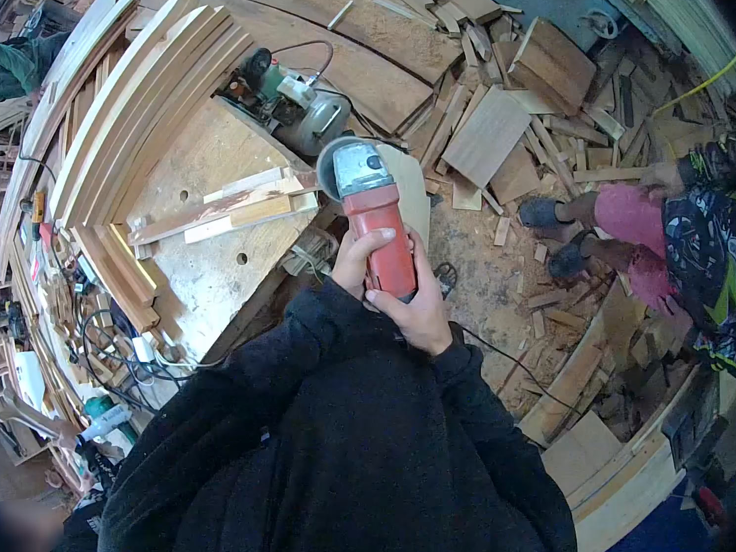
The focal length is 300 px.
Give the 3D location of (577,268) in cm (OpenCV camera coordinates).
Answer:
(90.1, -2.7, 106.8)

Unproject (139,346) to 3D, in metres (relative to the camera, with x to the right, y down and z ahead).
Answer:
(-0.506, 0.163, 0.525)

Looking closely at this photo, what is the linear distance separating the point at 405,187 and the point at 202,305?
0.763 metres

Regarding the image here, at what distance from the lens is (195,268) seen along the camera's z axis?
53.0 cm

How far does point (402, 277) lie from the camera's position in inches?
14.73

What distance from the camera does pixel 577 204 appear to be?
1.014 m

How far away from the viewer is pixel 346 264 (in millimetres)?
360

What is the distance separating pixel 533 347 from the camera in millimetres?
1172

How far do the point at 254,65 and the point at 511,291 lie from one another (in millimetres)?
1199

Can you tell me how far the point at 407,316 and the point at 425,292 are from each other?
1.46 inches

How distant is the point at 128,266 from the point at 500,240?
4.074 ft

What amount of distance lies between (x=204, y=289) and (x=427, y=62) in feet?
3.888

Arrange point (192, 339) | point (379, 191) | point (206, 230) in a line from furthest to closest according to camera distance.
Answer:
1. point (192, 339)
2. point (206, 230)
3. point (379, 191)

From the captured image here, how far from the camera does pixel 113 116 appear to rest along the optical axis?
32.7 centimetres

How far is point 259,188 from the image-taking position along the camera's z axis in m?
0.441

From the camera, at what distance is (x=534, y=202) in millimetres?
1066

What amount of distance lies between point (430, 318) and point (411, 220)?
2.506ft

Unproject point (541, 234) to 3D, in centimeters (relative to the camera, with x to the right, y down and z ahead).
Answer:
(72.3, -16.7, 110.2)

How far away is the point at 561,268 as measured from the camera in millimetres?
1091

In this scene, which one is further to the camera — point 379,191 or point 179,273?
point 179,273

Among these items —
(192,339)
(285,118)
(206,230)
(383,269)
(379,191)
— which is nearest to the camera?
(379,191)

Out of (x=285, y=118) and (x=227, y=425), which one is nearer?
(x=227, y=425)

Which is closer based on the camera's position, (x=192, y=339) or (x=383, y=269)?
(x=383, y=269)
